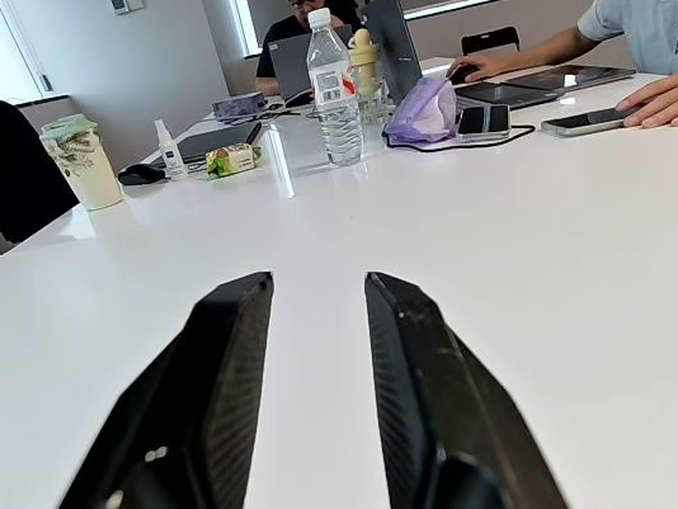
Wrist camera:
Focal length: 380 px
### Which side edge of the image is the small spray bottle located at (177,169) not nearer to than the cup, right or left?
Left

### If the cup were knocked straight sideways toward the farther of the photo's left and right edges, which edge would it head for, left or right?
Right

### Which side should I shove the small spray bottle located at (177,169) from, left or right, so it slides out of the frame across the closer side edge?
Right

